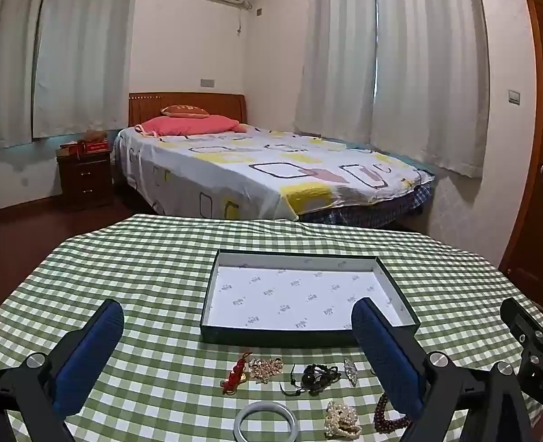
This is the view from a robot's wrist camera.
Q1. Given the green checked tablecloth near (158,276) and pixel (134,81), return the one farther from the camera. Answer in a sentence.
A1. Of the green checked tablecloth near (158,276) and pixel (134,81), the one with the larger depth is pixel (134,81).

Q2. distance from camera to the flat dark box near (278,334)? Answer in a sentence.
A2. From the viewpoint of this photo, the flat dark box near (278,334) is 340 mm away.

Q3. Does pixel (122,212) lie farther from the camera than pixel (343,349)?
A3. Yes

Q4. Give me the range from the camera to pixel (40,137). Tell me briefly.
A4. The z-distance from the camera to pixel (40,137) is 1583 mm.

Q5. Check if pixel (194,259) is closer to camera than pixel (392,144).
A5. Yes

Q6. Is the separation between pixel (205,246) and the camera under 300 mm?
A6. No

